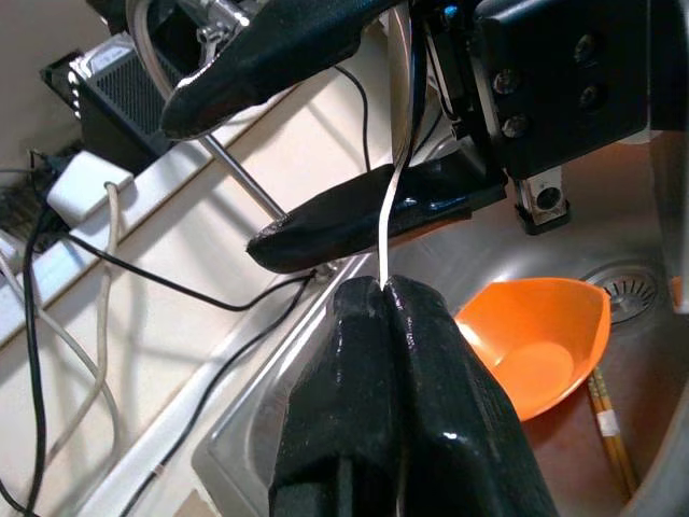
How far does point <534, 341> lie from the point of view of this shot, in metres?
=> Roughly 0.486 metres from the viewpoint.
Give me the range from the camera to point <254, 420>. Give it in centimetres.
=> Roughly 41.6 centimetres from the viewpoint.
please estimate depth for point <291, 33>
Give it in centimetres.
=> That's 9.3 centimetres.
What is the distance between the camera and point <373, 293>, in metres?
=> The camera is 0.090 metres from point <373, 293>.
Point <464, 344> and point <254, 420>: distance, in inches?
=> I'd say 15.2 inches.
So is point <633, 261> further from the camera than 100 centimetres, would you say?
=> no
